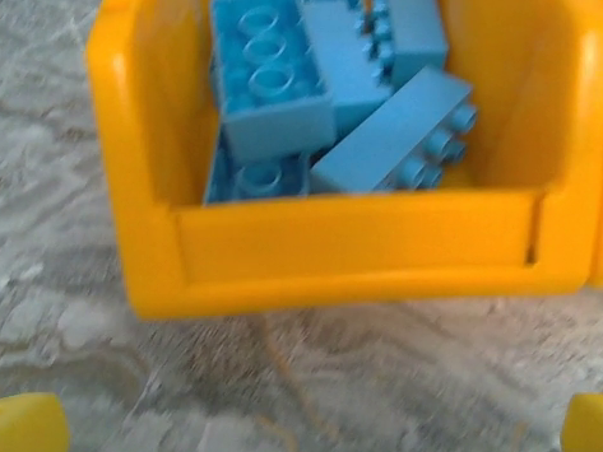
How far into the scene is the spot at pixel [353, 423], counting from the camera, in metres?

0.138 m

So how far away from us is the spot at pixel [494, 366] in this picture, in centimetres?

14.7 cm

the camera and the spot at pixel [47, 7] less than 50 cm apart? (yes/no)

yes

